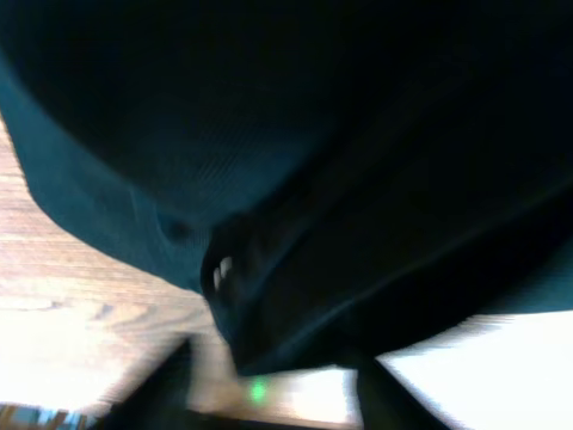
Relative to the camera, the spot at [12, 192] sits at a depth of 17.3 cm.
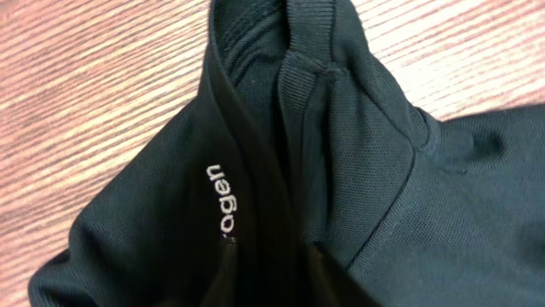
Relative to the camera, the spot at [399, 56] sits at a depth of 11.8 cm.
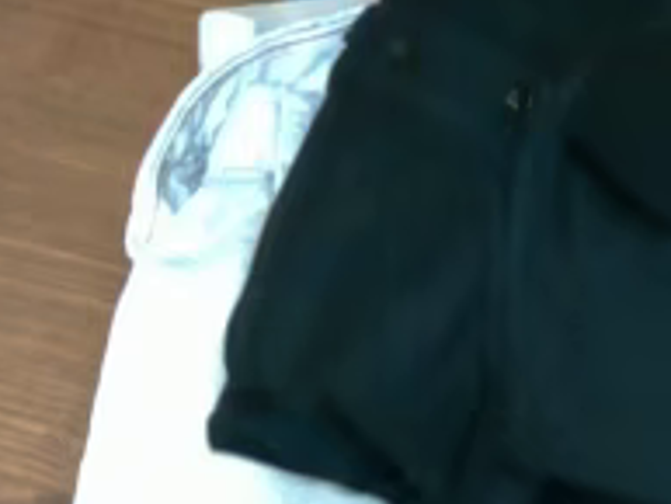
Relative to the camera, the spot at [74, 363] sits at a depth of 50.0 cm.
